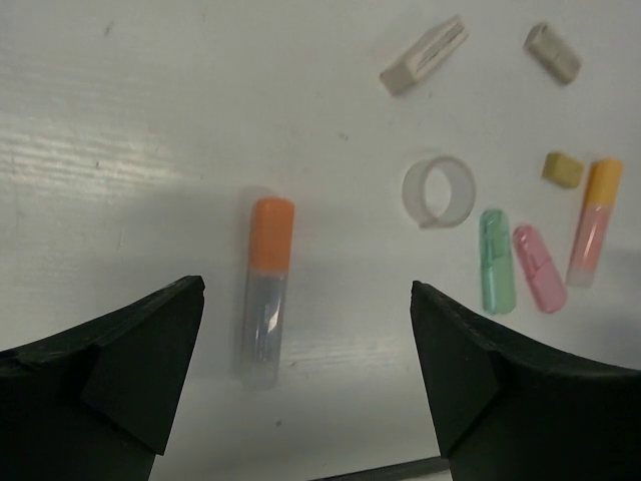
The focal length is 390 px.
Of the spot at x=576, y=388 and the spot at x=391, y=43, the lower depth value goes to the spot at x=576, y=388.
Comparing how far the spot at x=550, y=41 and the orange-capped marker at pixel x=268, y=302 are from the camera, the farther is the spot at x=550, y=41.
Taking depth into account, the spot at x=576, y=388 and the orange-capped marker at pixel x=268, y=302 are 20.8 centimetres apart.
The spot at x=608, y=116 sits 35.7 centimetres from the camera.
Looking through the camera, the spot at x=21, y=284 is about 19.7 centimetres away.
